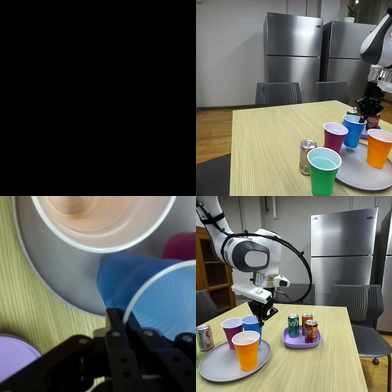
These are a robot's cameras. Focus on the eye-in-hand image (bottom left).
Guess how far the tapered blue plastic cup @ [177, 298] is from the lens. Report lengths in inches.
8.6 in
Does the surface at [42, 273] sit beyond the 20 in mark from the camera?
no
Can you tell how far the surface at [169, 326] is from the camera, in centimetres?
21.8 cm
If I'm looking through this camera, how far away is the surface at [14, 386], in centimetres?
8.7 cm
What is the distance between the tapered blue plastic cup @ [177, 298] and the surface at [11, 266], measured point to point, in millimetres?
172 mm
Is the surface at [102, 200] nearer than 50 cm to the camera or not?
yes
